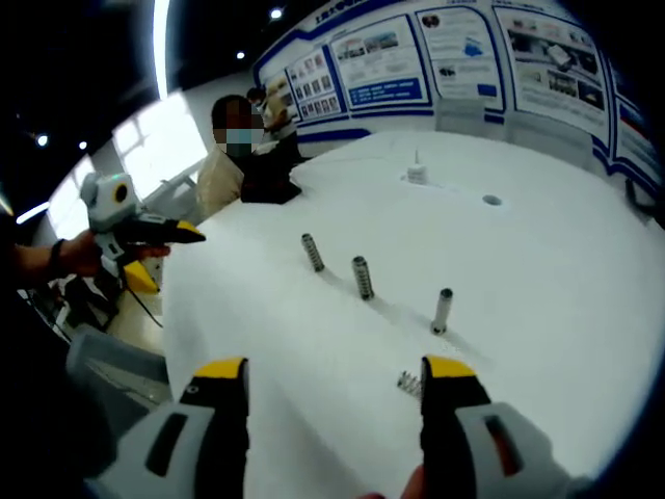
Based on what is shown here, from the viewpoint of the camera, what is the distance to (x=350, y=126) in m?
2.546

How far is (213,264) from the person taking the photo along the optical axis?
402mm

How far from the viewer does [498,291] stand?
0.198 metres

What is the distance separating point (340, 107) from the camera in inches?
95.54

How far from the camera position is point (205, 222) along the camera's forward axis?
624 mm

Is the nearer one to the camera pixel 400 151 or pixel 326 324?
pixel 326 324

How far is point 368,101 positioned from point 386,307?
2.664m

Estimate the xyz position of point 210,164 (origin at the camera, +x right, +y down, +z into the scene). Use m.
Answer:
(-0.471, -0.349, 0.668)

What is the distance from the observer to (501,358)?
0.145m

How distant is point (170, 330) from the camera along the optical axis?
11.19 inches

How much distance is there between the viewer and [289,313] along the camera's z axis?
259 millimetres

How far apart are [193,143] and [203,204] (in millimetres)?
3693

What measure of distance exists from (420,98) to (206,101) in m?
3.791

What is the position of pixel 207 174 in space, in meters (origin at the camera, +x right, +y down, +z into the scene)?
(-0.479, -0.312, 0.669)

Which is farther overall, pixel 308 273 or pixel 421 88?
pixel 421 88

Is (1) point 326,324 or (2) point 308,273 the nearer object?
(1) point 326,324

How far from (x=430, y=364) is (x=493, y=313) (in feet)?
0.517
